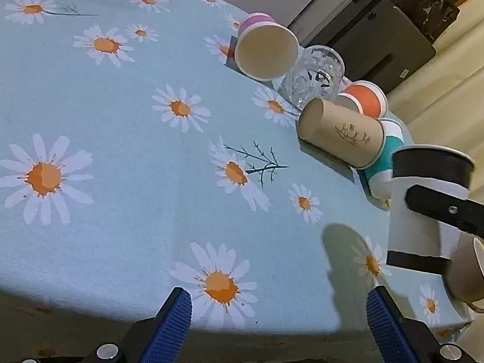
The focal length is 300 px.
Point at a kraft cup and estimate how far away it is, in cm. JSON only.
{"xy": [354, 138], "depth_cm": 32.4}
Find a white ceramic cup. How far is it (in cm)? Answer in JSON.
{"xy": [471, 279], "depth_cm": 38.4}
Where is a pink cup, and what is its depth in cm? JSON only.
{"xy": [267, 47], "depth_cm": 31.1}
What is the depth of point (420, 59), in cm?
115.1
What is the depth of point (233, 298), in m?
0.191
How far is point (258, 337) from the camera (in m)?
0.202
